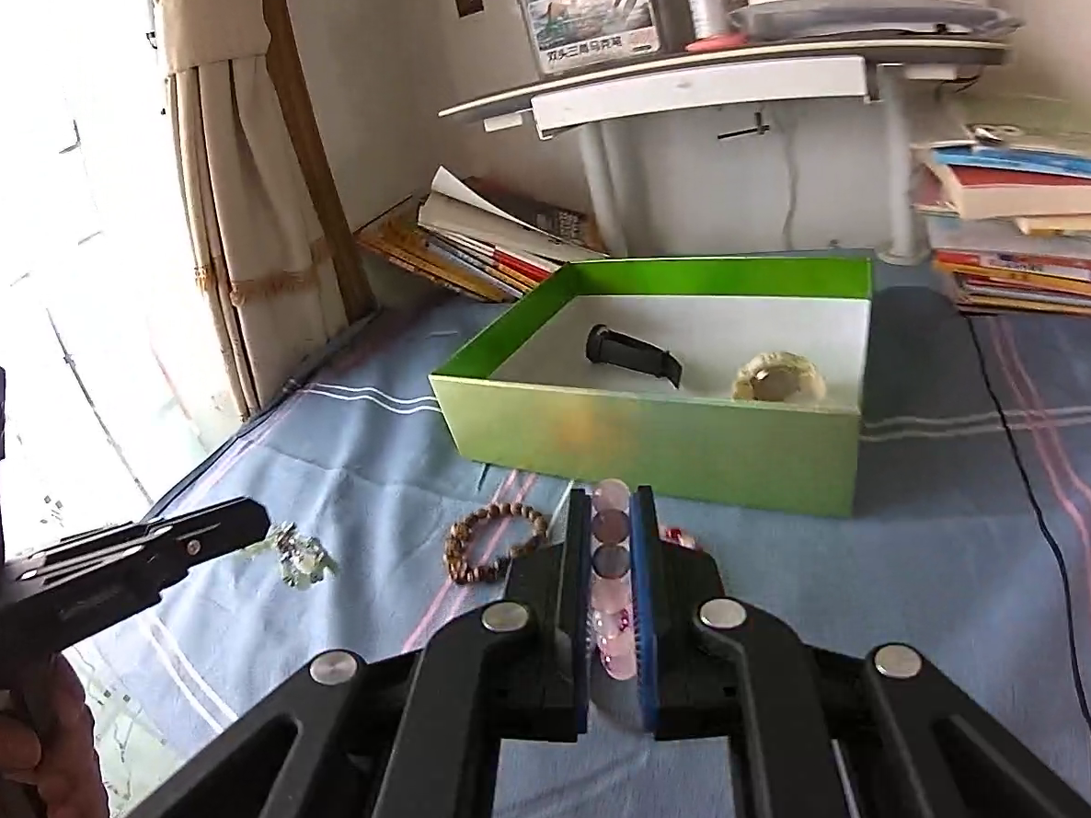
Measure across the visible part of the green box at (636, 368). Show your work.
True span ≈ 28.6 cm
Endpoints: (455, 354), (861, 387)
Span in pixels = √((861 - 455)² + (387 - 354)²) = 407 px
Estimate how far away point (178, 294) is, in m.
0.54
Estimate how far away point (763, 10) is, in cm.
36.4
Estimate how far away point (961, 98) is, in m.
0.44
